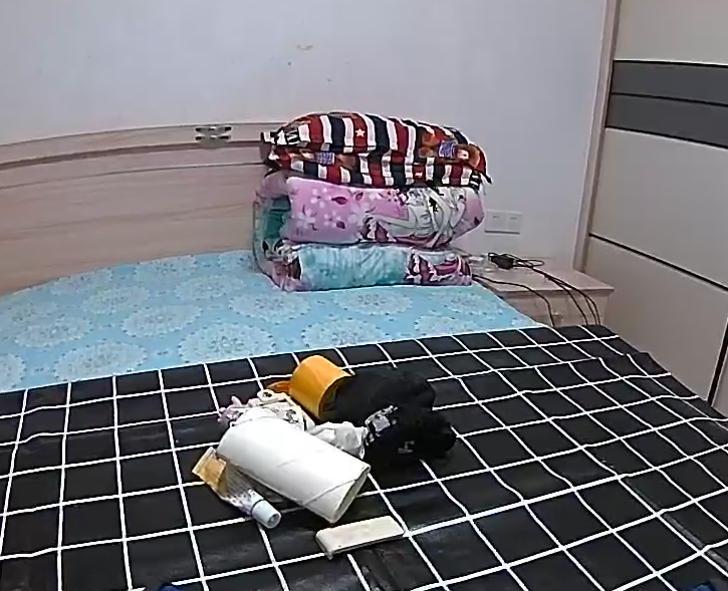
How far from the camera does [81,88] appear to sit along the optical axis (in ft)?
6.040

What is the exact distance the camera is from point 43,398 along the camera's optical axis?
555mm

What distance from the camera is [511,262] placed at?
96.45 inches

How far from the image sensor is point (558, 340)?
74.4cm

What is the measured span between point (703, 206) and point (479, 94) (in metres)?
0.943

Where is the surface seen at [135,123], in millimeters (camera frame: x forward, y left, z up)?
(1937, 774, 602)

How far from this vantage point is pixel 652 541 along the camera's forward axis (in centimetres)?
39.5

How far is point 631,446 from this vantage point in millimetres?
519

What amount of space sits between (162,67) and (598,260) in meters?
1.907

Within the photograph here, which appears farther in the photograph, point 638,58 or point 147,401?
point 638,58

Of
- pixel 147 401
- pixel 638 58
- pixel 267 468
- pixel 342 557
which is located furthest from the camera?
pixel 638 58

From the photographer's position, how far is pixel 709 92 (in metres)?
1.920

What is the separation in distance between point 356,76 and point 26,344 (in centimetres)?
141.0

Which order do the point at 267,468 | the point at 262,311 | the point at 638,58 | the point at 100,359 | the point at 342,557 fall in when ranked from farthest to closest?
the point at 638,58, the point at 262,311, the point at 100,359, the point at 267,468, the point at 342,557

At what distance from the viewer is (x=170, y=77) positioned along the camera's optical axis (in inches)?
76.10

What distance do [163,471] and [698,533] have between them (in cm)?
42.8

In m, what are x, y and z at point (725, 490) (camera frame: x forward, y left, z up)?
(0.455, -0.318, -0.162)

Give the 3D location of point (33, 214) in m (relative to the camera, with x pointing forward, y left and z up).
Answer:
(1.884, 1.124, 0.323)

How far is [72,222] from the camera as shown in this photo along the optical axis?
6.363 feet

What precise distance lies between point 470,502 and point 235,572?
184 millimetres

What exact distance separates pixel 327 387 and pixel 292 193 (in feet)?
4.290

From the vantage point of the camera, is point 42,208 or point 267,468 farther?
point 42,208

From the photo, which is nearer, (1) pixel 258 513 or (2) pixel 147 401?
(1) pixel 258 513
